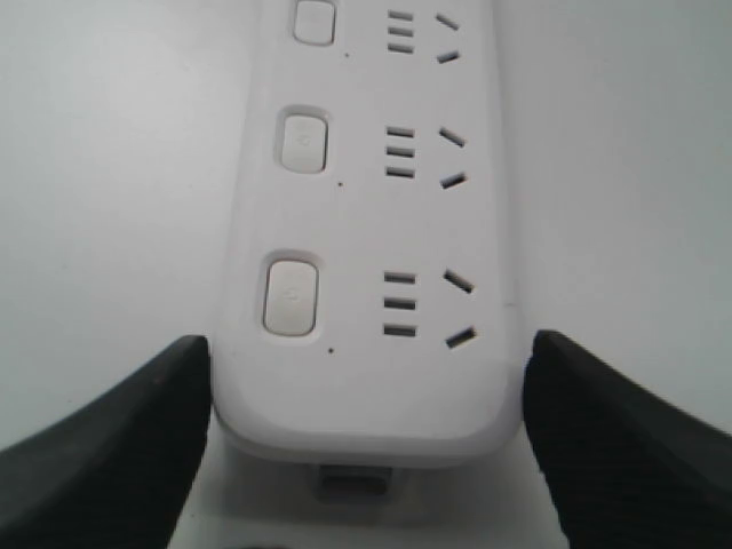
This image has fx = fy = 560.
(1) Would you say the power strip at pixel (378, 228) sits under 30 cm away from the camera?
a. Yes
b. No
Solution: a. Yes
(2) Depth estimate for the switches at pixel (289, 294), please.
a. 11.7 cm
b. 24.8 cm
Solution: a. 11.7 cm
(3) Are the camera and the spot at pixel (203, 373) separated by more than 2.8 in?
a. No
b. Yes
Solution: b. Yes
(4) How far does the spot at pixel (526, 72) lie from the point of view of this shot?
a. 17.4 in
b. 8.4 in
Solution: b. 8.4 in
